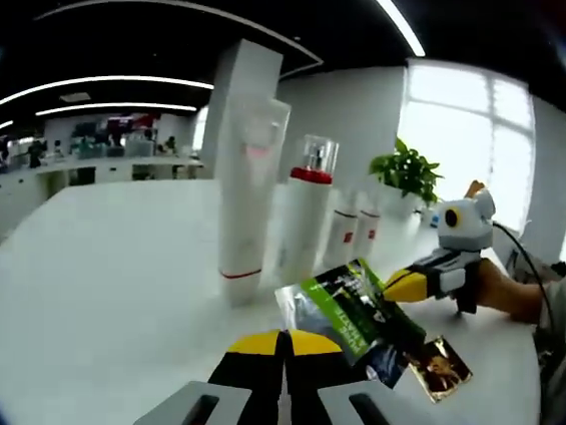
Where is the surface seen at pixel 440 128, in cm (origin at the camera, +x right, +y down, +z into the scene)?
(180.1, -101.7, 181.9)

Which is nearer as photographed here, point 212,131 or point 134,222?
point 134,222

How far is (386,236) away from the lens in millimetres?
529

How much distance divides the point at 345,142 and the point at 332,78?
115.4cm

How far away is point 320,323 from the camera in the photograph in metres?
0.142

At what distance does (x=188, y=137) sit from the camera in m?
4.790

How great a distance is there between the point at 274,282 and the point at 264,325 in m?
0.074

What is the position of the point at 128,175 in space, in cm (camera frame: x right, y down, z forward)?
(-150.8, -40.0, 167.1)

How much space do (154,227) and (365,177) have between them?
2.603m

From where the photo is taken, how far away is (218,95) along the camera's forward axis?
2.544 metres

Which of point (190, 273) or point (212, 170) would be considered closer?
point (190, 273)

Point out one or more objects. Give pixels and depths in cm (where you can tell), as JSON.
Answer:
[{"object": "glossy green-and-black sachet", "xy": [354, 306], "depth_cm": 16.1}, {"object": "white table", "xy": [98, 281]}]

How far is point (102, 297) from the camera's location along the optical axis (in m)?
0.137

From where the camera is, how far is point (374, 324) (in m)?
0.155

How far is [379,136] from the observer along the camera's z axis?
2377 millimetres

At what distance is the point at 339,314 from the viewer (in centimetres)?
15.1

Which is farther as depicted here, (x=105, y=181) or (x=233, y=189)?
(x=105, y=181)

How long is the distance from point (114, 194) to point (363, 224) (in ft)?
2.102
